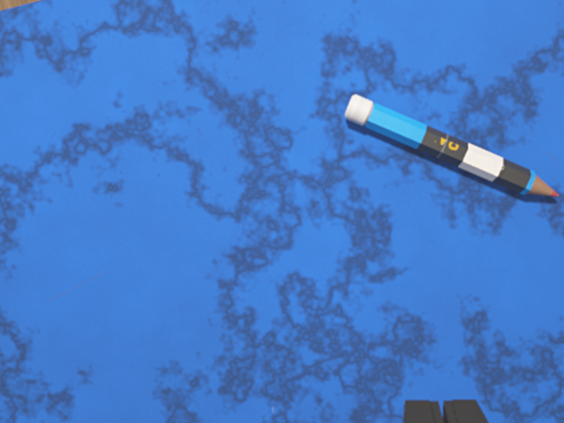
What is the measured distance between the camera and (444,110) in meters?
0.259

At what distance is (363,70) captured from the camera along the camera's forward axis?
0.260 metres

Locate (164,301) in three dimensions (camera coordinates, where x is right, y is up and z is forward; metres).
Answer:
(-0.049, -0.038, 0.277)

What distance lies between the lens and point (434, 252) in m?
0.266

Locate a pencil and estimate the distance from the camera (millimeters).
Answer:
(446, 147), 252 millimeters

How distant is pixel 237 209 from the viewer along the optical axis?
0.886 feet

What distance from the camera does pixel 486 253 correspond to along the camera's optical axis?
26.5 centimetres

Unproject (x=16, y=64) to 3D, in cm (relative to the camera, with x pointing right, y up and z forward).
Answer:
(-10.5, 5.9, 26.9)

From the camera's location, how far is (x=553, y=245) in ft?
0.862

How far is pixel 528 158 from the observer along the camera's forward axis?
0.850 feet

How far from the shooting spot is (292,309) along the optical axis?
27.3cm
